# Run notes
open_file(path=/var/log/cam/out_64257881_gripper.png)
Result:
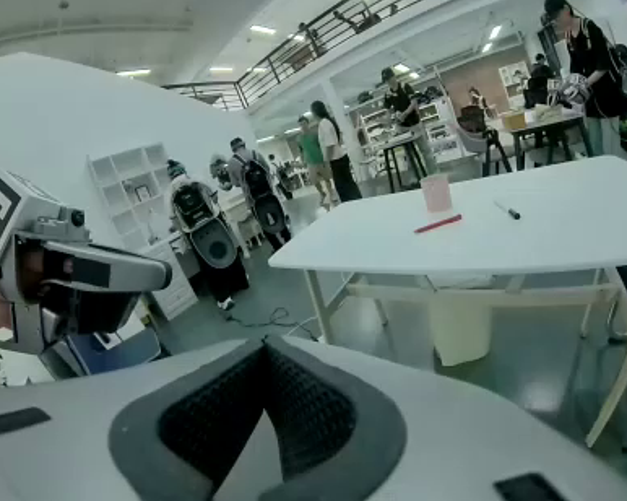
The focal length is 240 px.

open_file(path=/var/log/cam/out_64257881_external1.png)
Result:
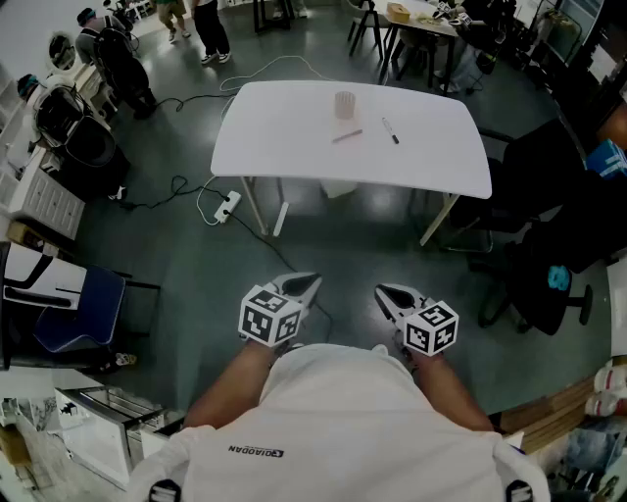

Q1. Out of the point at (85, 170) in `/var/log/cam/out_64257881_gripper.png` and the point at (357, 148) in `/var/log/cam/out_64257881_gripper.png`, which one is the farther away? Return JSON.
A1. {"answer": "point at (357, 148) in `/var/log/cam/out_64257881_gripper.png`"}

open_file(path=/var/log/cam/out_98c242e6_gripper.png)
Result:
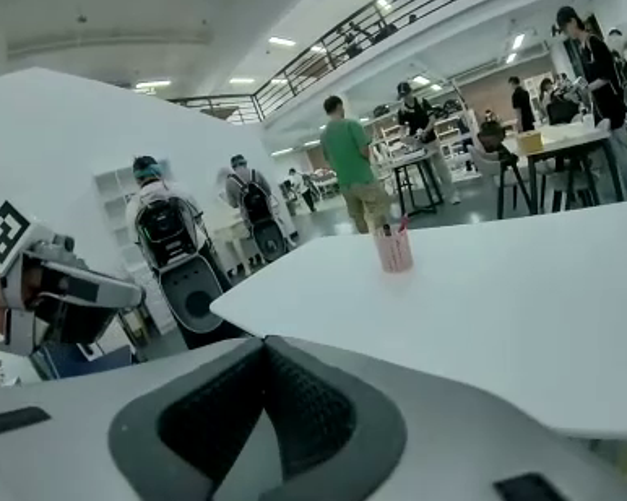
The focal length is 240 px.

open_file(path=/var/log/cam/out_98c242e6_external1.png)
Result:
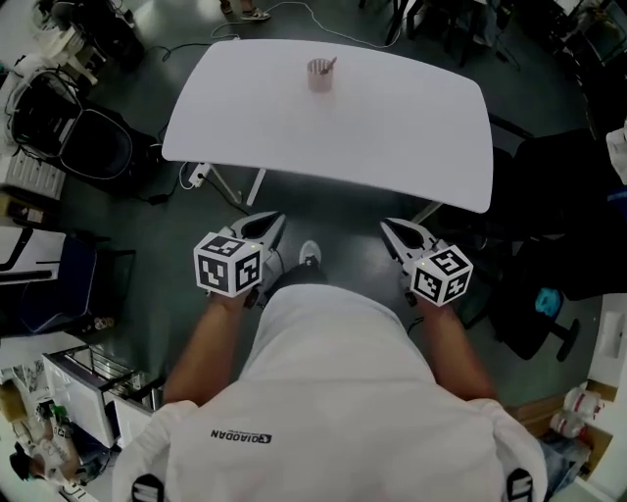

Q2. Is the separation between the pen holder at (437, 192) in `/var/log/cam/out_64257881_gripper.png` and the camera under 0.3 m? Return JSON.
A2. {"answer": false}

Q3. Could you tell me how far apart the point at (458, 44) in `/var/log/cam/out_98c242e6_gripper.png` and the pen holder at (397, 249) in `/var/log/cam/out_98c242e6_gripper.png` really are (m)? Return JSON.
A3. {"answer_m": 5.34}

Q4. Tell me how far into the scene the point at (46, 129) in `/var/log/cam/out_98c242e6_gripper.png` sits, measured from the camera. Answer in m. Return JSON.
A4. {"answer_m": 1.48}

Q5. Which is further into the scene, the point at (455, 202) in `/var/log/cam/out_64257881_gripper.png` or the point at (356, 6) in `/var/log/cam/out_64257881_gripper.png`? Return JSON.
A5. {"answer": "point at (356, 6) in `/var/log/cam/out_64257881_gripper.png`"}

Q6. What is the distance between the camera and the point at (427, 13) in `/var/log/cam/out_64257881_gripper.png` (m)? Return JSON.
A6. {"answer_m": 2.98}

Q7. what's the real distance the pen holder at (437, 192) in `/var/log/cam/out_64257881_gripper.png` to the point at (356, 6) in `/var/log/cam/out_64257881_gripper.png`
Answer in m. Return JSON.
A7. {"answer_m": 5.23}

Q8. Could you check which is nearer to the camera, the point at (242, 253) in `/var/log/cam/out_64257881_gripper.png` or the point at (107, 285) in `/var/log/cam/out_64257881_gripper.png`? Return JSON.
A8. {"answer": "point at (107, 285) in `/var/log/cam/out_64257881_gripper.png`"}

